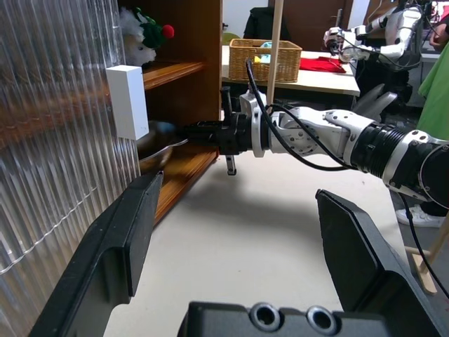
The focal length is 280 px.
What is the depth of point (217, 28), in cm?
36.1
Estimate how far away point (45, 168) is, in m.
0.171
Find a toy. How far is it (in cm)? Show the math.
Pixel: (144, 35)
Opposite edges: (146, 16), (146, 62)
Apparent span = 62 − 16 = 46 px
Physical span ≈ 4.7 cm
Distance = focal length × physical span ÷ apparent span = 280 × 4.7 ÷ 46 = 28.6 cm
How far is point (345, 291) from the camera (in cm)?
8.3
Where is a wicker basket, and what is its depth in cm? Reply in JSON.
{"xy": [242, 48], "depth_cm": 92.8}
